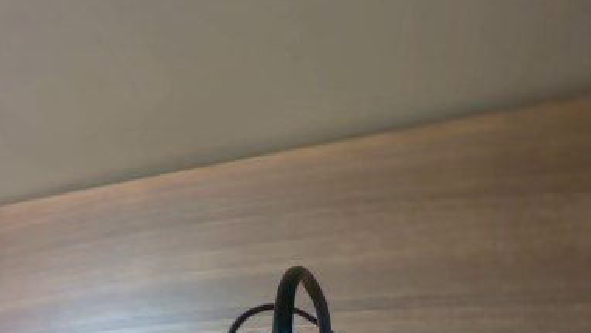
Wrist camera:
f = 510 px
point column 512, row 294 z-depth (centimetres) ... 49.2
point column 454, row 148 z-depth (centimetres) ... 60.7
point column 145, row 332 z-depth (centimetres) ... 59.7
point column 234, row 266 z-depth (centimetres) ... 61.1
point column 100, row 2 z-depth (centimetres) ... 51.7
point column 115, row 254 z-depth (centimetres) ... 68.3
